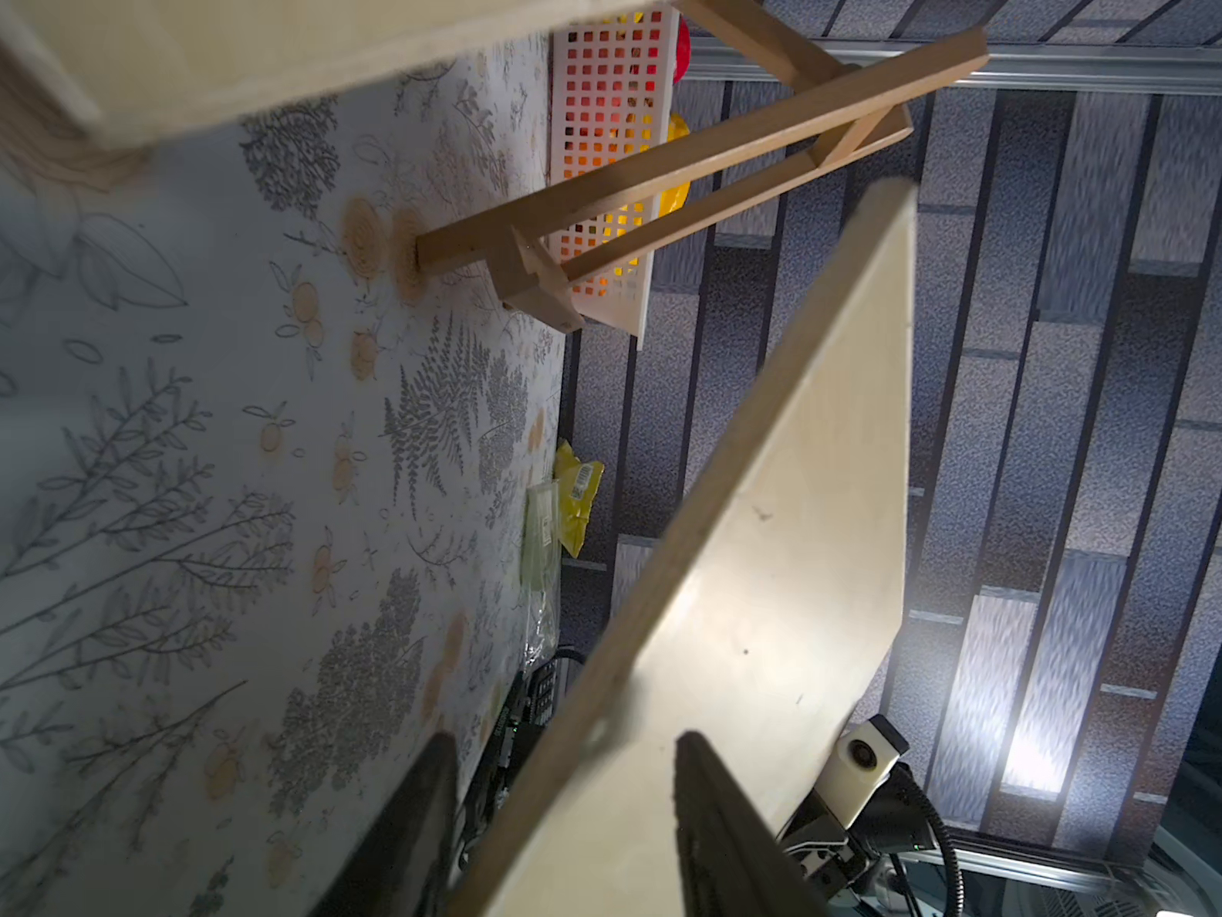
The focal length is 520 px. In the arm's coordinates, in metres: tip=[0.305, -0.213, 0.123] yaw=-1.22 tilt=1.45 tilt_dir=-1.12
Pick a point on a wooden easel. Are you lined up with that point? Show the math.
Wooden easel: pixel (844, 107)
Spot straight below the gripper: (71, 700)
Gap right in the picture ≈ 0.200 m
Gap up in the picture ≈ 0.132 m
Picture right, in the arm's axes = (cos(yaw), sin(yaw)) = (cos(-1.22), sin(-1.22)) = (0.344, -0.939)
Picture up, in the arm's axes = (-sin(yaw), cos(yaw)) = (0.939, 0.344)
Move = gap right * picture right + gap up * picture up = 0.200 * (0.344, -0.939) + 0.132 * (0.939, 0.344) = (0.193, -0.142) m
Target = tip + move = (0.305, -0.213) + (0.193, -0.142) = (0.498, -0.355) m
Distance to move = sqrt(0.193^2 + (-0.142)^2) = 0.240 m
Lined up (within 0.02 m)? 0.240 >= 0.02, so no
